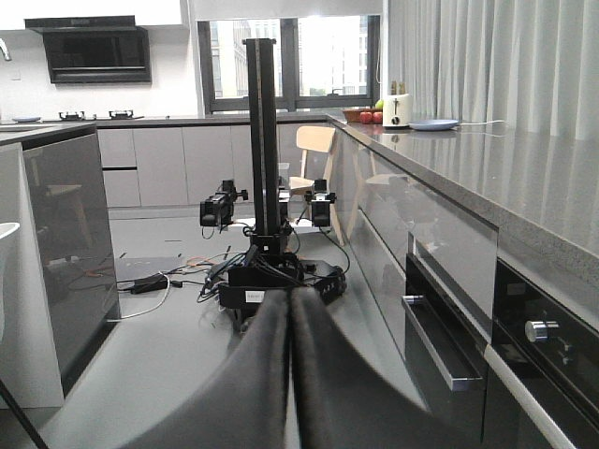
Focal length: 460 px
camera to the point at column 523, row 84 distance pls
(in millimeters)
1833 millimeters, roughly.
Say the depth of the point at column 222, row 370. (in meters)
It's about 0.078 meters away.
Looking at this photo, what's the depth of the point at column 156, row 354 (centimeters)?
192.1 centimeters, roughly.
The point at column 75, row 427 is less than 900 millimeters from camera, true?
No.
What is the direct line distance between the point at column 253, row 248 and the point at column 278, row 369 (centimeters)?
Around 201.2 centimeters, point to point.
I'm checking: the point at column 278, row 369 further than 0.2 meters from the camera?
No.
